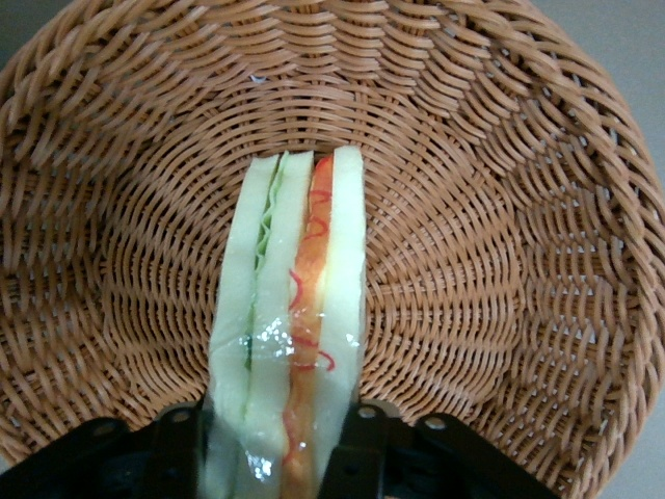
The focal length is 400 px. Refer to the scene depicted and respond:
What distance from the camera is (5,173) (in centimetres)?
15.3

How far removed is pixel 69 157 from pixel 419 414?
0.672 feet

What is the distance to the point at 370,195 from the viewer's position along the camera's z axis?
0.19 m

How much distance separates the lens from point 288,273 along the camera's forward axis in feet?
0.45

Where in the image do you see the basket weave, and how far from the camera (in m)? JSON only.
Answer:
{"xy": [499, 207], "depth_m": 0.187}

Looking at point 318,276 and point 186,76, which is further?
point 186,76

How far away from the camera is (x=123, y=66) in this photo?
0.497 feet

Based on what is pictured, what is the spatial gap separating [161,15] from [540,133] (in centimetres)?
14.5

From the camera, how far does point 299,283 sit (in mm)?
134

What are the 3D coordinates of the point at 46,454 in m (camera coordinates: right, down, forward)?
(-0.072, 0.050, 0.100)

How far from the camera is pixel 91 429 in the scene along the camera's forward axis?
0.349 ft

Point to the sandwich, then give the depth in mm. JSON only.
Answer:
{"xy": [297, 313], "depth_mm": 131}

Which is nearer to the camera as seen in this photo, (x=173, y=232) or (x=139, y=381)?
(x=173, y=232)

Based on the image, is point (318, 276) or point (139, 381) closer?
point (318, 276)

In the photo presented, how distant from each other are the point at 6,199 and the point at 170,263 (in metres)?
0.07

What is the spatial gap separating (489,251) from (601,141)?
6.7 cm

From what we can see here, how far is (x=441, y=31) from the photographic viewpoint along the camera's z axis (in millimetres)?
145

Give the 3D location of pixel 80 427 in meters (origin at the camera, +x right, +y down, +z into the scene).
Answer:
(-0.068, 0.046, 0.107)

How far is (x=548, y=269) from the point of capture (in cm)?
18.7
